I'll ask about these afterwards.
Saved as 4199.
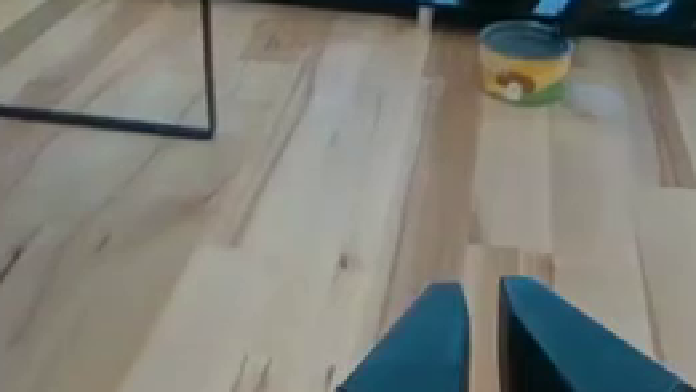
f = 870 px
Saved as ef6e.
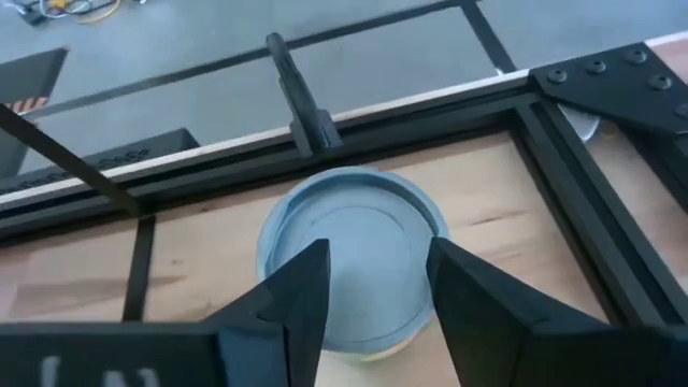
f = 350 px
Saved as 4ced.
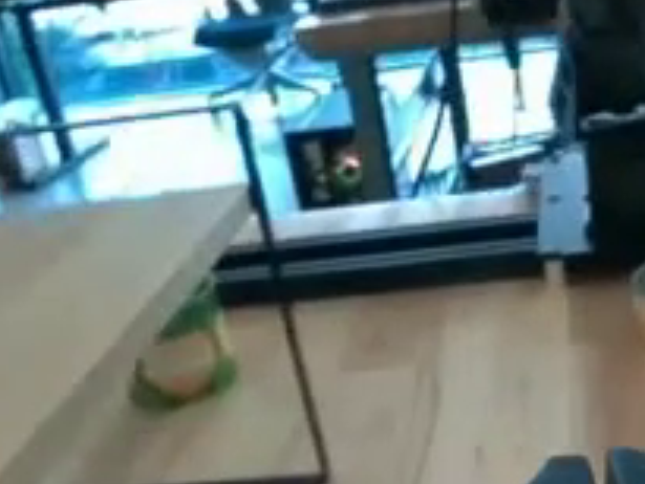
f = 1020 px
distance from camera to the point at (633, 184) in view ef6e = 6.4 inches
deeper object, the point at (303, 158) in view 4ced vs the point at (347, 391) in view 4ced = The point at (303, 158) in view 4ced
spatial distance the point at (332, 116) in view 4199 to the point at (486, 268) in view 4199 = 6.7 inches
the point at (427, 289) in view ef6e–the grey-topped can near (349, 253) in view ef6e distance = 1.0 inches
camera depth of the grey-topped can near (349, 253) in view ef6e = 4.4 inches
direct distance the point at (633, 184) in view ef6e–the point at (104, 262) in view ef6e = 11.1 inches
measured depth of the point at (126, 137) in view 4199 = 20.4 inches
